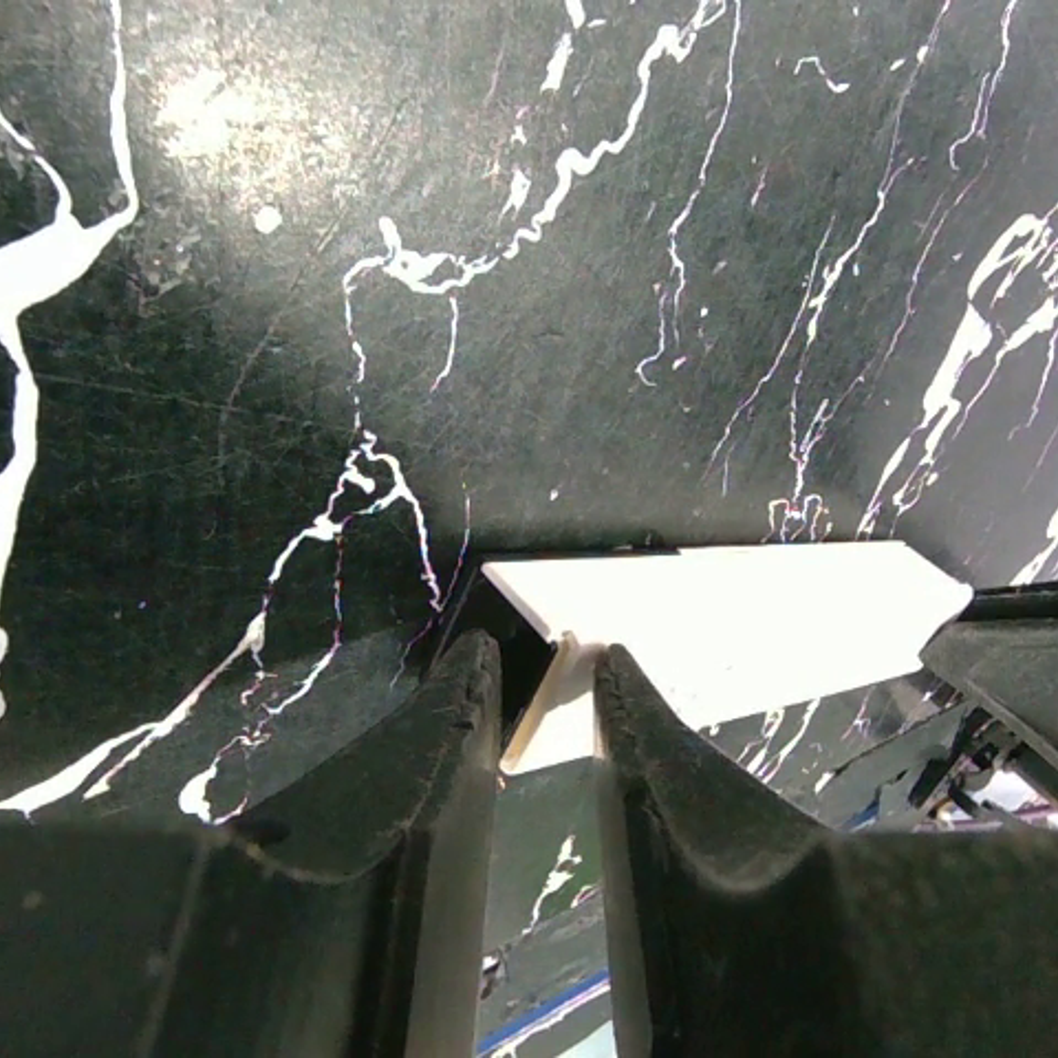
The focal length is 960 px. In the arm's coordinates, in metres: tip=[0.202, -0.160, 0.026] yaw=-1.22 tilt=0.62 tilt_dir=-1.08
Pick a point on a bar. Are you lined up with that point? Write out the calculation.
Bar: pixel (743, 620)
Going straight down, the gripper lands at: (540, 651)
Gap right in the picture ≈ 0.043 m
Gap up in the picture ≈ -0.019 m, ignoring height (the point only appears above the landing spot because of the viewpoint)
Picture right, in the arm's axes = (cos(yaw), sin(yaw)) = (cos(-1.22), sin(-1.22)) = (0.344, -0.939)
Picture up, in the arm's axes = (-sin(yaw), cos(yaw)) = (0.939, 0.344)
Move = gap right × picture right + gap up × picture up = 0.043 × (0.344, -0.939) + (-0.019) × (0.939, 0.344) = (-0.003, -0.047) m
New position = tip + move = (0.202, -0.160) + (-0.003, -0.047) = (0.199, -0.207) m
Length of the move = √((-0.003)² + (-0.047)²) = 0.047 m
Lined up (within 0.02 m)? 0.047 ≥ 0.02, so no
